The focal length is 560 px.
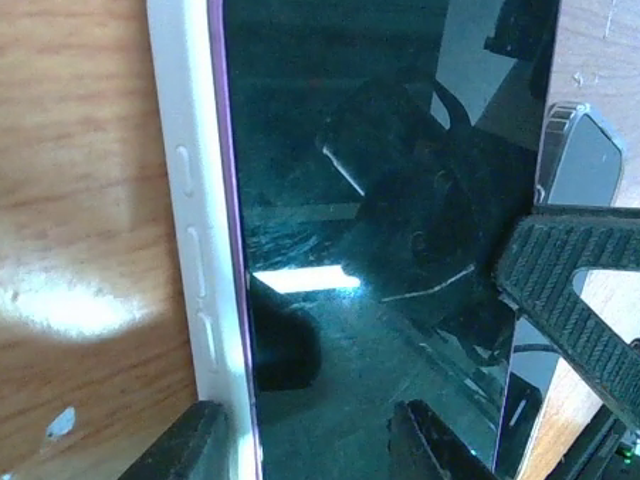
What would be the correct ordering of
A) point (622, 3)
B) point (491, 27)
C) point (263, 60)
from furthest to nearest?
point (622, 3)
point (491, 27)
point (263, 60)

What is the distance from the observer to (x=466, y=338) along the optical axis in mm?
122

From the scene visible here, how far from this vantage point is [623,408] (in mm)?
114

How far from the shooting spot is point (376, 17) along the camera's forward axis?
0.265ft

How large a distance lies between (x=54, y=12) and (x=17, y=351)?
4.4 centimetres

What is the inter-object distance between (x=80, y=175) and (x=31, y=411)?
0.111 ft

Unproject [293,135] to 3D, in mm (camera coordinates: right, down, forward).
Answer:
(-4, -15, 78)

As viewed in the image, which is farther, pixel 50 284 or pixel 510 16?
pixel 510 16

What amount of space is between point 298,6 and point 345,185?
27mm

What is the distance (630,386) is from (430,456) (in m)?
0.064

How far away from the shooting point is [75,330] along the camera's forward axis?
78 millimetres

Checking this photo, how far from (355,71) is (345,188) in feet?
0.058

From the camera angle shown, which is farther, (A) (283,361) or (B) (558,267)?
(B) (558,267)

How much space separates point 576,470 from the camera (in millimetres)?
356

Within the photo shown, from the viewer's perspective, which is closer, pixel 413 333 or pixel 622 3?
pixel 413 333

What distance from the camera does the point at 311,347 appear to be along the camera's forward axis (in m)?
0.093

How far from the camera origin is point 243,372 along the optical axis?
0.284 feet

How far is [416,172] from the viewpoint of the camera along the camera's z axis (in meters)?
0.096

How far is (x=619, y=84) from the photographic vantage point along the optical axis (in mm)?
236

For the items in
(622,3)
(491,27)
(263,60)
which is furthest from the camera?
(622,3)

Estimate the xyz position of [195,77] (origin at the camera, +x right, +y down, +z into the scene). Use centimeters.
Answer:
(-1.6, -2.0, 6.9)

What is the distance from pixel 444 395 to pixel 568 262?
0.039m

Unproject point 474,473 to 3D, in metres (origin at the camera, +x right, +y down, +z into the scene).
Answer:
(0.018, 0.028, 0.067)
